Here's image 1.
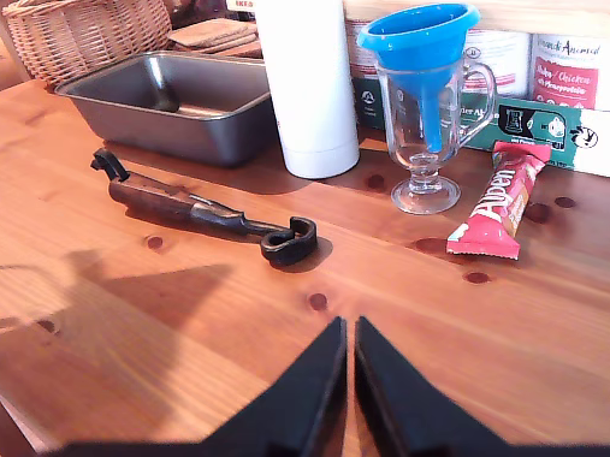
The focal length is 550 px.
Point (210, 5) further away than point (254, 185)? Yes.
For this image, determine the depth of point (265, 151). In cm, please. 56.7
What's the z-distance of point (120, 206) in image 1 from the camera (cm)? 51.7
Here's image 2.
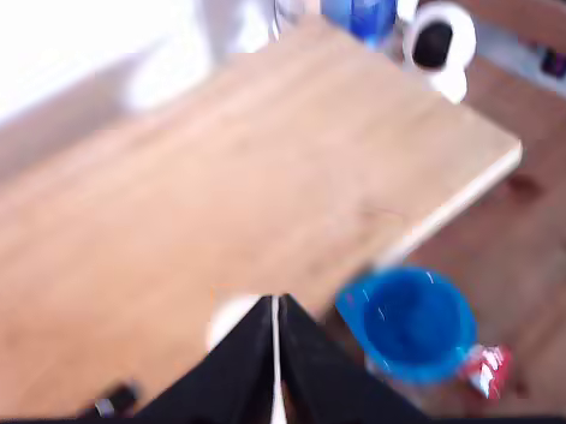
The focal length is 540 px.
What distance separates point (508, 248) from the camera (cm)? 57.6
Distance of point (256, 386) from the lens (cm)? 9.6
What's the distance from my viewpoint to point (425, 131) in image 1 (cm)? 39.4
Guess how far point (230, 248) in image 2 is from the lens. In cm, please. 43.0
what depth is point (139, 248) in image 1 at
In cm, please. 45.2
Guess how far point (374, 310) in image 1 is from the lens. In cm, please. 34.2
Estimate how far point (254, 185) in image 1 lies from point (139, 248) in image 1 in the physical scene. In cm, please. 11.8
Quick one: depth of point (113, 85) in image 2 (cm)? 61.0
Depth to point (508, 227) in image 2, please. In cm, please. 59.0
